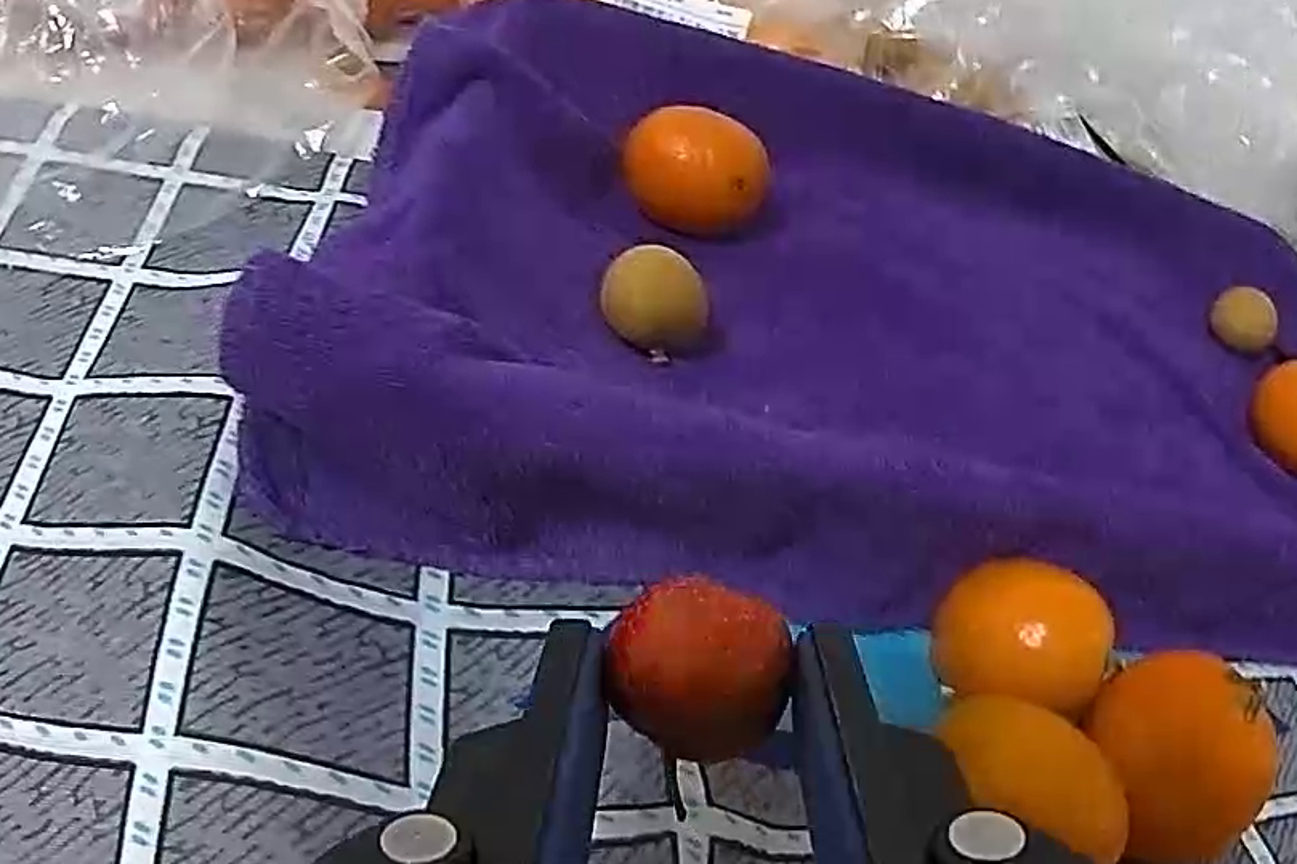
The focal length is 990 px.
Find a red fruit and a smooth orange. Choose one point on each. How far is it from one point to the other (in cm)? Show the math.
Red fruit: pixel (698, 658), depth ~ 10.9 cm
Smooth orange: pixel (1018, 629), depth ~ 17.0 cm
Offset in the image plane ~ 6.0 cm
Depth offset = 17.0 - 10.9 = 6.1 cm
Straight-line distance = sqrt(offset in the image plane**2 + depth offset**2) = sqrt(6.0**2 + 6.1**2) = 8.6 cm
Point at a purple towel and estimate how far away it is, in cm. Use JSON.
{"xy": [965, 353], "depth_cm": 27.3}
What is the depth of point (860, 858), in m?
0.08
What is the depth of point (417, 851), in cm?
7.4
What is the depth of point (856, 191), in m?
0.33
